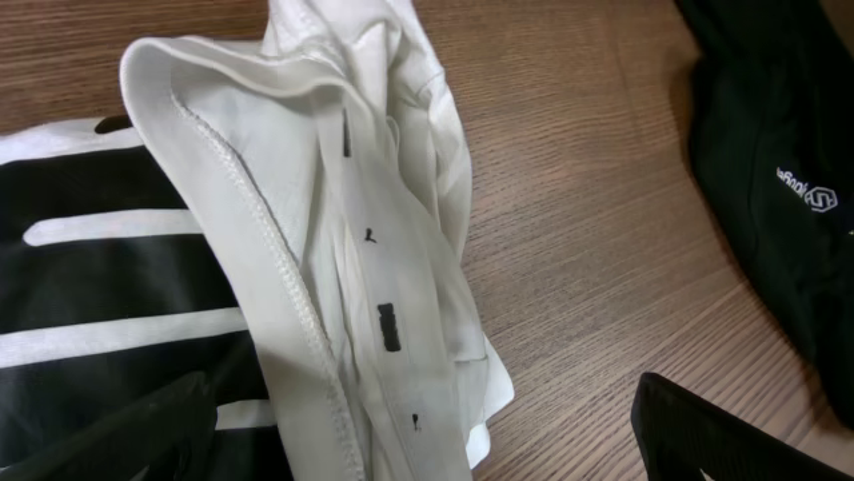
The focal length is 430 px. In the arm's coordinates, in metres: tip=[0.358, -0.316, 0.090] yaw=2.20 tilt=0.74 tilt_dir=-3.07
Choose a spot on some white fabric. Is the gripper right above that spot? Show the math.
White fabric: at (244, 108)
Where the gripper would land: (359, 366)
Offset right in the image ≈ -0.040 m
Offset up in the image ≈ 0.083 m
Image right, in the arm's axes = (cos(yaw), sin(yaw)) = (cos(2.20), sin(2.20)) = (-0.589, 0.808)
Image up, in the arm's axes = (-sin(yaw), cos(yaw)) = (-0.808, -0.589)
Move = offset right × image right + offset up × image up = -0.040 × (-0.589, 0.808) + 0.083 × (-0.808, -0.589) = (-0.044, -0.081) m
Goal = tip + move = (0.358, -0.316) + (-0.044, -0.081) = (0.314, -0.397) m
Length of the move = √((-0.044)² + (-0.081)²) = 0.092 m
Lined up (within 0.02 m)? 0.092 ≥ 0.02, so no
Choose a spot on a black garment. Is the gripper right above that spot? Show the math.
Black garment: at (771, 128)
Where the gripper would land: (359, 366)
Offset right in the image ≈ 0.331 m
Offset up in the image ≈ 0.157 m
Image right, in the arm's axes = (cos(yaw), sin(yaw)) = (cos(2.20), sin(2.20)) = (-0.589, 0.808)
Image up, in the arm's axes = (-sin(yaw), cos(yaw)) = (-0.808, -0.589)
Move = offset right × image right + offset up × image up = 0.331 × (-0.589, 0.808) + 0.157 × (-0.808, -0.589) = (-0.322, 0.175) m
Goal = tip + move = (0.358, -0.316) + (-0.322, 0.175) = (0.036, -0.141) m
Length of the move = √((-0.322)² + 0.175²) = 0.366 m
Lined up (within 0.02 m)? 0.366 ≥ 0.02, so no
